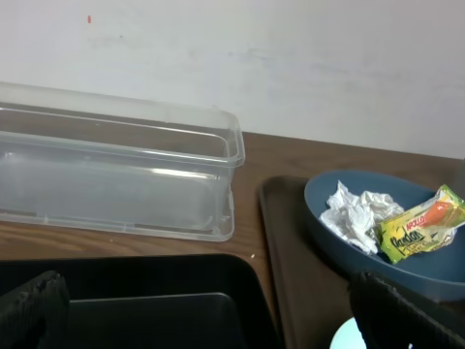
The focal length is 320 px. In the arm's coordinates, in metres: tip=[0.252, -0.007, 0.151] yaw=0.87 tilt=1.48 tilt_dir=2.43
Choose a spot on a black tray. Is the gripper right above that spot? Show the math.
Black tray: at (181, 301)
Where the gripper would land: below the image
Offset right in the image: about 0.004 m
Offset up in the image: about 0.118 m
Image right, in the arm's axes = (cos(yaw), sin(yaw)) = (cos(0.87), sin(0.87)) = (0.645, 0.764)
Image up, in the arm's axes = (-sin(yaw), cos(yaw)) = (-0.764, 0.645)
Move = offset right * image right + offset up * image up = 0.004 * (0.645, 0.764) + 0.118 * (-0.764, 0.645) = (-0.088, 0.079) m
Target = tip + move = (0.252, -0.007) + (-0.088, 0.079) = (0.164, 0.072) m
Length of the move = sqrt((-0.088)^2 + 0.079^2) = 0.118 m
Lined up (within 0.02 m)? 0.118 >= 0.02, so no
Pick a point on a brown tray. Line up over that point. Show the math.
Brown tray: at (311, 285)
Where the gripper would land: below the image
Offset right in the image: about 0.132 m
Offset up in the image: about 0.147 m
Image right, in the arm's axes = (cos(yaw), sin(yaw)) = (cos(0.87), sin(0.87)) = (0.645, 0.764)
Image up, in the arm's axes = (-sin(yaw), cos(yaw)) = (-0.764, 0.645)
Move = offset right * image right + offset up * image up = 0.132 * (0.645, 0.764) + 0.147 * (-0.764, 0.645) = (-0.027, 0.196) m
Target = tip + move = (0.252, -0.007) + (-0.027, 0.196) = (0.225, 0.189) m
Length of the move = sqrt((-0.027)^2 + 0.196^2) = 0.198 m
Lined up before moving (within 0.02 m)? 0.198 >= 0.02, so no
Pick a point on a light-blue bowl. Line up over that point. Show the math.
Light-blue bowl: at (450, 272)
Where the gripper would land: below the image
Offset right in the image: about 0.282 m
Offset up in the image: about 0.163 m
Image right, in the arm's axes = (cos(yaw), sin(yaw)) = (cos(0.87), sin(0.87)) = (0.645, 0.764)
Image up, in the arm's axes = (-sin(yaw), cos(yaw)) = (-0.764, 0.645)
Move = offset right * image right + offset up * image up = 0.282 * (0.645, 0.764) + 0.163 * (-0.764, 0.645) = (0.057, 0.321) m
Target = tip + move = (0.252, -0.007) + (0.057, 0.321) = (0.309, 0.314) m
Length of the move = sqrt(0.057^2 + 0.321^2) = 0.326 m
Lined up before moving (within 0.02 m)? 0.326 >= 0.02, so no
